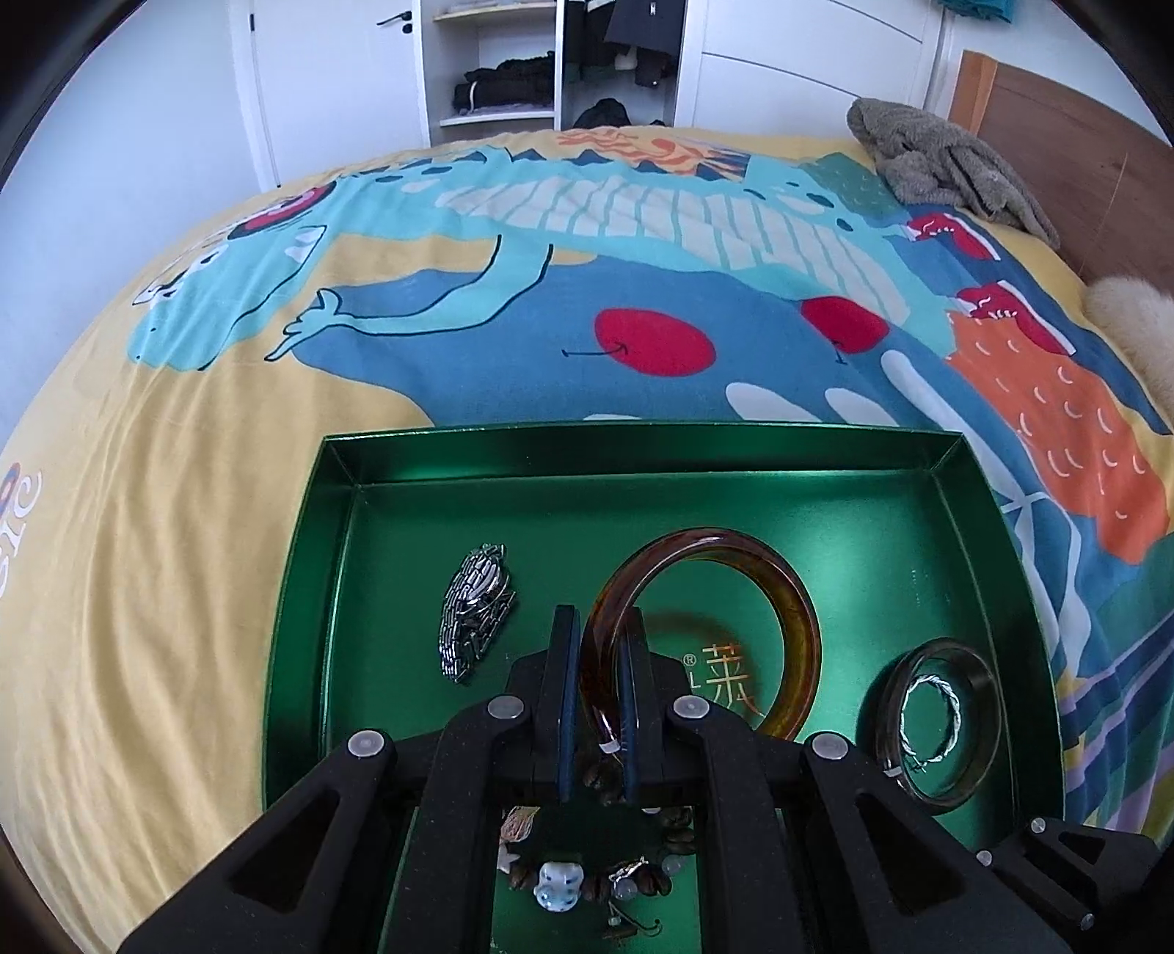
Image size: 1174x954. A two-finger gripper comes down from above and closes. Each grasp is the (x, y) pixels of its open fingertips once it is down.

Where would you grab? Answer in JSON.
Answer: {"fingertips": [[423, 594], [535, 632]]}

